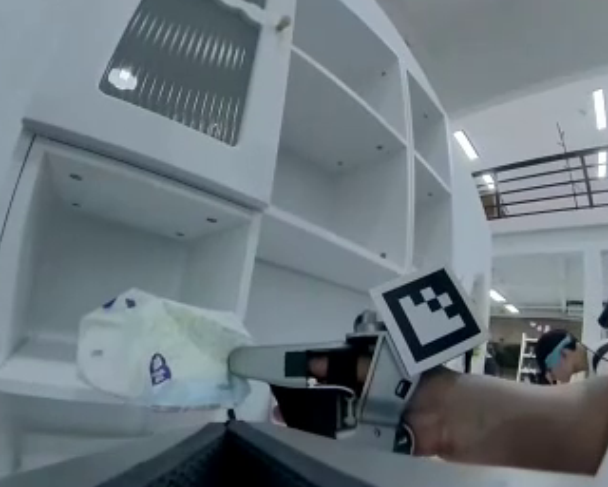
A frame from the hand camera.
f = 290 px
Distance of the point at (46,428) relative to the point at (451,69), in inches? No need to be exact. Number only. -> 235
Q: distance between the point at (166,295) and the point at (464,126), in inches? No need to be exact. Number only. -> 236
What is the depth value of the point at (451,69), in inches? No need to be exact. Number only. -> 175
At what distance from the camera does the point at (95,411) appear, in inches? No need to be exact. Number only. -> 14
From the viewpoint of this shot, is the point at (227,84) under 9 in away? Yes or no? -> no
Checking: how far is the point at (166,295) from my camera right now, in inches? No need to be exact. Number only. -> 19
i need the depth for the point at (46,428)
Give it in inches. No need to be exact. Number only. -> 12
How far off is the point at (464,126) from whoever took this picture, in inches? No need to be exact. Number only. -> 199
